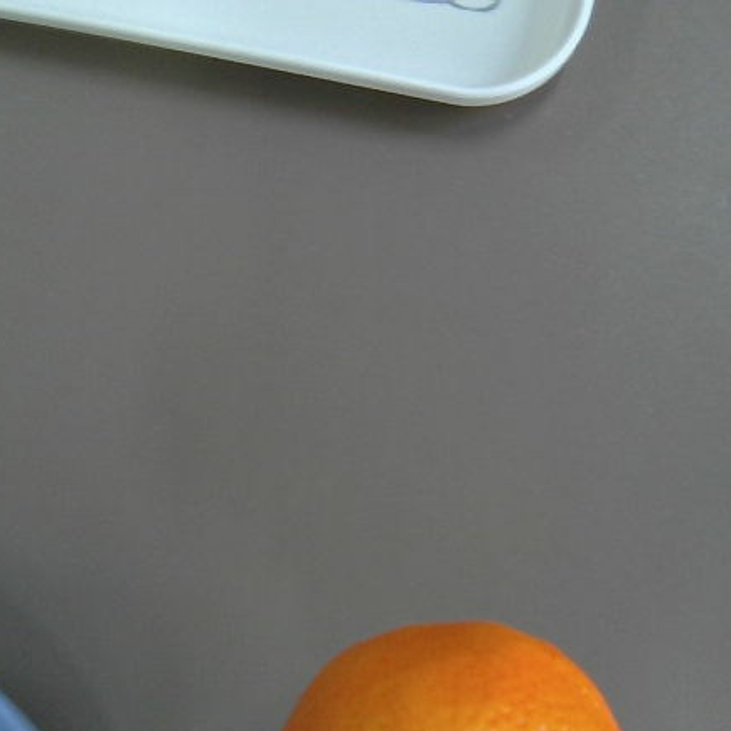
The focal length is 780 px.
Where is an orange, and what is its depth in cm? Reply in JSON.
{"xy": [470, 714], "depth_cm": 12.0}
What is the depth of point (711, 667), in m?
0.22
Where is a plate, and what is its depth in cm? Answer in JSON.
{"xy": [455, 51], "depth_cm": 25.1}
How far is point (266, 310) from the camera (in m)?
0.25
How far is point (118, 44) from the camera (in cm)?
27.1
